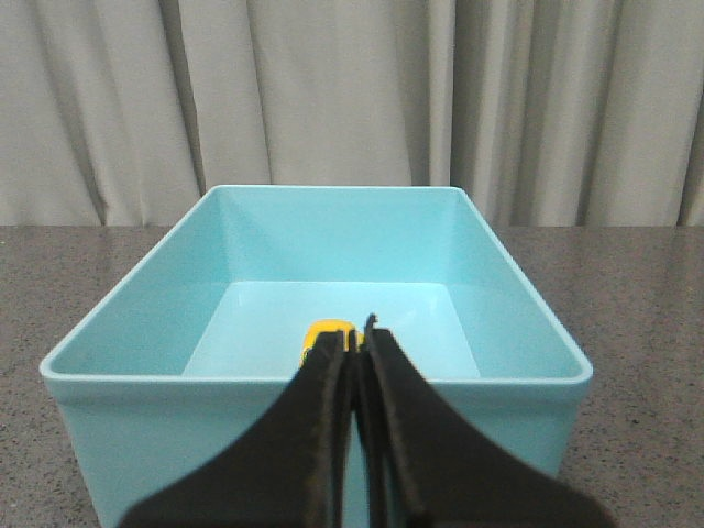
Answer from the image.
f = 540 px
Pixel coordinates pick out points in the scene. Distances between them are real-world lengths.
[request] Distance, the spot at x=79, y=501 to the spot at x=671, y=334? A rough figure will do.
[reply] ~45 centimetres
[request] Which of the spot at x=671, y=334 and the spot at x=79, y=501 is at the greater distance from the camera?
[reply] the spot at x=671, y=334
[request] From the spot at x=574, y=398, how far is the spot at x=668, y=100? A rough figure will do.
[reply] ~58 centimetres
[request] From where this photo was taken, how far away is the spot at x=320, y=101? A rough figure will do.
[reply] ~66 centimetres
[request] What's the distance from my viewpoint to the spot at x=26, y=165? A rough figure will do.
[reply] ~68 centimetres
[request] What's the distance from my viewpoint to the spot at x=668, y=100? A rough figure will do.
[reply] ~67 centimetres
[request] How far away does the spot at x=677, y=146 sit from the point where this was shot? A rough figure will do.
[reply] ~68 centimetres
